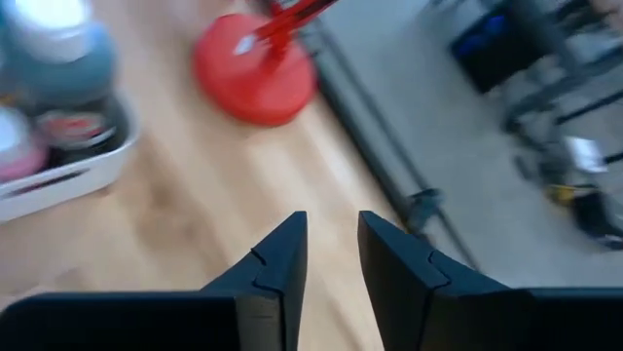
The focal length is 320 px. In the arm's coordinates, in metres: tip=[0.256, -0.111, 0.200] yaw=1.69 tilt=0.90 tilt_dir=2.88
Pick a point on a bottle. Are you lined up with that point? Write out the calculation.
Bottle: pixel (22, 147)
Spot straight below the gripper: (219, 286)
Gap right in the image ≈ -0.136 m
Gap up in the image ≈ 0.057 m
Image right, in the arm's axes = (cos(yaw), sin(yaw)) = (cos(1.69), sin(1.69)) = (-0.119, 0.993)
Image up, in the arm's axes = (-sin(yaw), cos(yaw)) = (-0.993, -0.119)
Move = gap right × image right + gap up × image up = -0.136 × (-0.119, 0.993) + 0.057 × (-0.993, -0.119) = (-0.040, -0.142) m
Target = tip + move = (0.256, -0.111) + (-0.040, -0.142) = (0.216, -0.253) m
Length of the move = √((-0.040)² + (-0.142)²) = 0.148 m
Lined up (within 0.02 m)? 0.148 ≥ 0.02, so no
